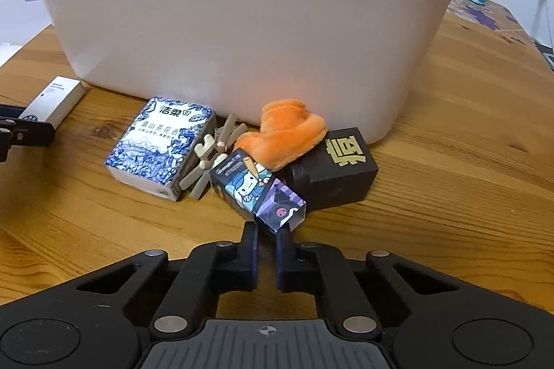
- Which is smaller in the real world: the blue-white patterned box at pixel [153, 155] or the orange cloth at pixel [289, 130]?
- the orange cloth
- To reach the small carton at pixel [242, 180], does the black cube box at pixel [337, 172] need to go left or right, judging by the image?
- left
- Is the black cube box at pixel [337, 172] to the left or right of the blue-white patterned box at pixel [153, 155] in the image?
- right
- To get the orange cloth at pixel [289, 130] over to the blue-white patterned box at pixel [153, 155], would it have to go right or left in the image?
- left
